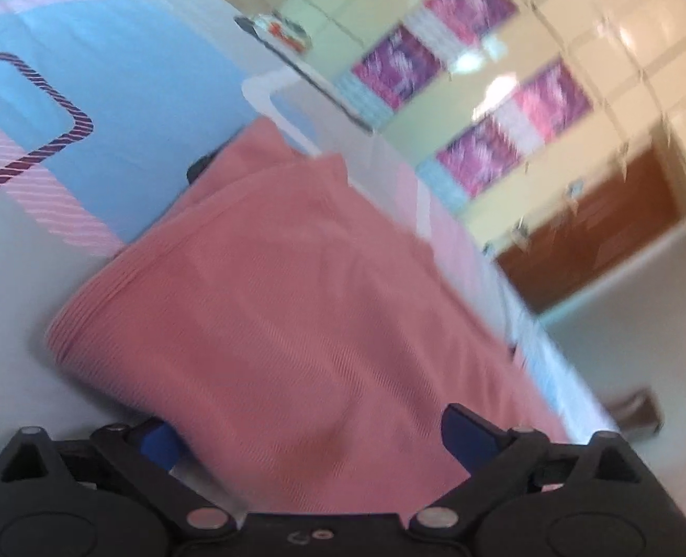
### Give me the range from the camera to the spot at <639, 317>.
2.506m

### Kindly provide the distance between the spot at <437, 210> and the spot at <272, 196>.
0.331m

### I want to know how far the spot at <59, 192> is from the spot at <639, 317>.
3.510m

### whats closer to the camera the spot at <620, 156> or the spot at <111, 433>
The spot at <111, 433>

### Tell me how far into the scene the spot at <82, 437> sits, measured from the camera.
0.092m

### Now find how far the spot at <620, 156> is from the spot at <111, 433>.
3.185m

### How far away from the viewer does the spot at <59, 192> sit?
0.128m

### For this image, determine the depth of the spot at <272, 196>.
0.214m

